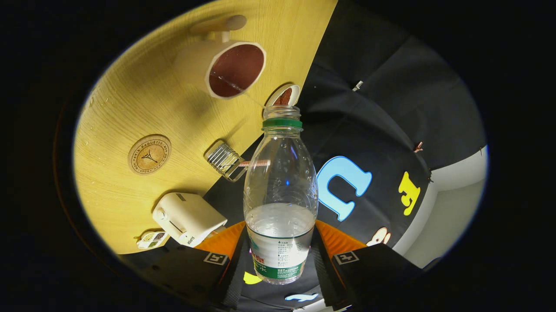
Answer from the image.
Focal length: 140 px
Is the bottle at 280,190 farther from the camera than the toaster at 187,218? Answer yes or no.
no
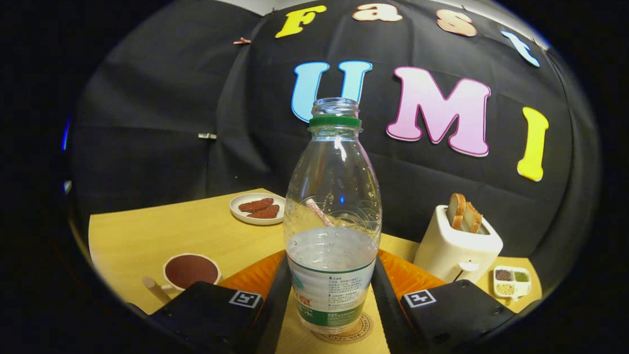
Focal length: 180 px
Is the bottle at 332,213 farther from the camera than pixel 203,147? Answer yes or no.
no
